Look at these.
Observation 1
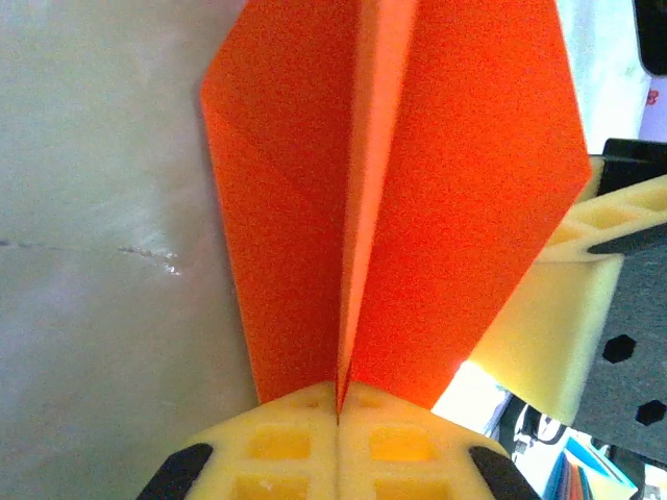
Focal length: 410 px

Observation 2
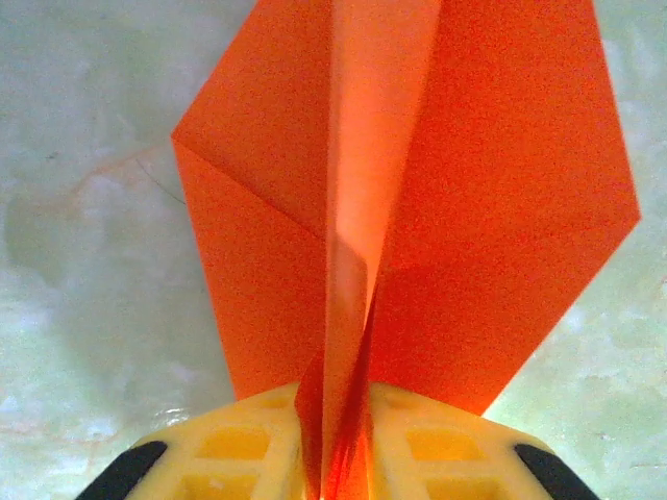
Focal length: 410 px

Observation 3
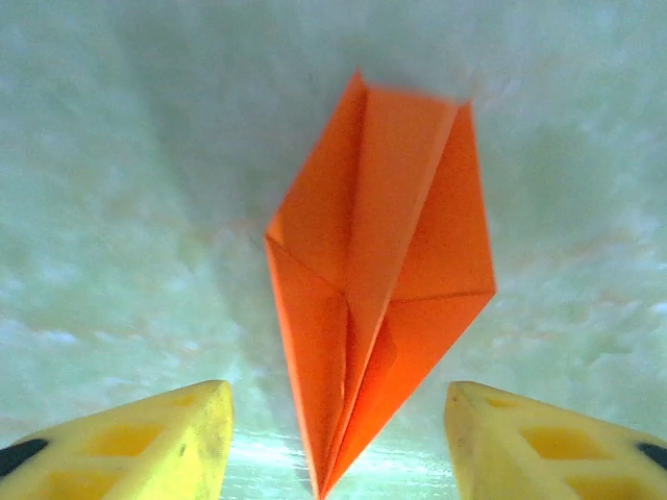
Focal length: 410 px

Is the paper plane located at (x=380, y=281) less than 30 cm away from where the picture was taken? Yes
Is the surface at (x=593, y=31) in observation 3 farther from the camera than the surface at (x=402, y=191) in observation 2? Yes
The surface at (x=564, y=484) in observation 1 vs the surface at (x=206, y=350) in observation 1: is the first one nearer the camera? No
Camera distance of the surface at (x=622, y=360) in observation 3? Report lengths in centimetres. Around 22.5 cm
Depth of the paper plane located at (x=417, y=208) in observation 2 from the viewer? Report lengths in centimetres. Around 10.3 cm
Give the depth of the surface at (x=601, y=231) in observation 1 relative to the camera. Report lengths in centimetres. Around 7.7 cm
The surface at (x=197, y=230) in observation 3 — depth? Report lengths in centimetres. Around 20.2 cm
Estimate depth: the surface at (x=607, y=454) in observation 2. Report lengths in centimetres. Around 12.1 cm
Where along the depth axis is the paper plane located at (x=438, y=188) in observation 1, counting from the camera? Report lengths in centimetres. Around 6.7 cm
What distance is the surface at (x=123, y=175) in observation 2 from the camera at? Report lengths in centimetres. Around 9.2 cm
